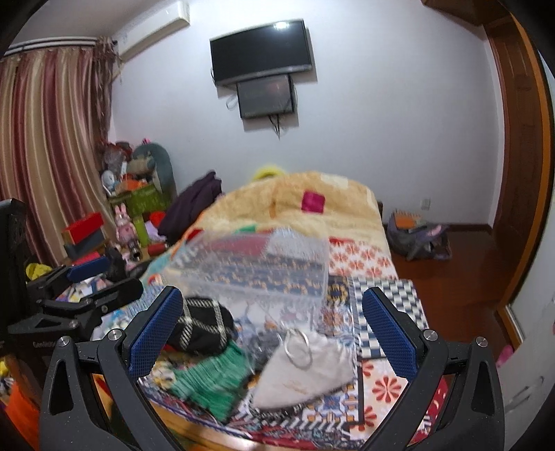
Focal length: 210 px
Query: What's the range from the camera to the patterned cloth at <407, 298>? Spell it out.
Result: twelve inches
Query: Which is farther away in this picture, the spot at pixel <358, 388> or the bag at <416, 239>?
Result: the bag at <416, 239>
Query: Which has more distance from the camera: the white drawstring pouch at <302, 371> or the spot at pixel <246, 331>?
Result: the spot at pixel <246, 331>
